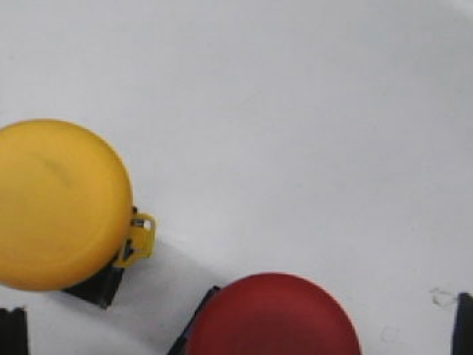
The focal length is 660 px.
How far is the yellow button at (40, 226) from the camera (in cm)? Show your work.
Physical size ~ 3.7 cm
Edge pixels: (40, 120), (40, 289)
Apparent size = 289 - 120 = 169 px
Depth = focal length * physical size / apparent size = 660 * 3.7 / 169 = 14.4 cm
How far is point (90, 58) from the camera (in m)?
0.230
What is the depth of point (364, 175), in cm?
23.4
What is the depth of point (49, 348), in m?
0.205
